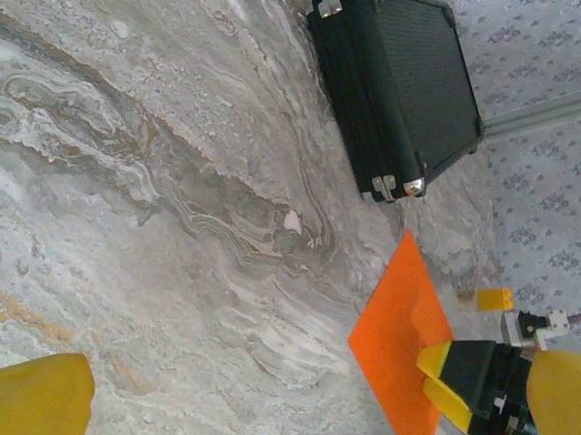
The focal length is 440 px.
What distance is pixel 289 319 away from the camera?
32.7 cm

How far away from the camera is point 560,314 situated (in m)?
0.420

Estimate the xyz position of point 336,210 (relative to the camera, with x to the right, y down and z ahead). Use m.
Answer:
(0.042, -0.007, 0.400)

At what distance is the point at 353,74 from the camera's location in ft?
1.319

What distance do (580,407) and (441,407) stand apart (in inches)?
17.03

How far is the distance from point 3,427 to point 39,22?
215 millimetres

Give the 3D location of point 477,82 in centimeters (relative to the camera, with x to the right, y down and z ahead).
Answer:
(35.3, -25.5, 80.8)

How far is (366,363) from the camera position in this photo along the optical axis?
1.303 ft

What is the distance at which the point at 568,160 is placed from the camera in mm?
820

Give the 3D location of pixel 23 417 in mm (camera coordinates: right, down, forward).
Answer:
(-45, 34, 75)

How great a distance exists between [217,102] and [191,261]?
0.376ft

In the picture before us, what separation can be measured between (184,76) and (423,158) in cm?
23.6

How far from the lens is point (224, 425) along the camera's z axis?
0.266 m

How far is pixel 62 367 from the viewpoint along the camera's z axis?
0.281ft

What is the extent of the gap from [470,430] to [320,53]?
40.3 cm

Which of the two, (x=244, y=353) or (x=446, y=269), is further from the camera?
(x=446, y=269)

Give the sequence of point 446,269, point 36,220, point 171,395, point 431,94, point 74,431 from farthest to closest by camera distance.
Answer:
1. point 446,269
2. point 431,94
3. point 171,395
4. point 36,220
5. point 74,431

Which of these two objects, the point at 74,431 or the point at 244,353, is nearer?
the point at 74,431

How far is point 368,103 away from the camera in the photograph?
15.87 inches

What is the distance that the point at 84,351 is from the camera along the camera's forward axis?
0.691ft

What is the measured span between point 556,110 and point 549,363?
93.0cm

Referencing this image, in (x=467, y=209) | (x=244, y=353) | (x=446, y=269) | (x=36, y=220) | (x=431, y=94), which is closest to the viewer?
(x=36, y=220)

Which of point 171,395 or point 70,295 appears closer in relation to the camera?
point 70,295
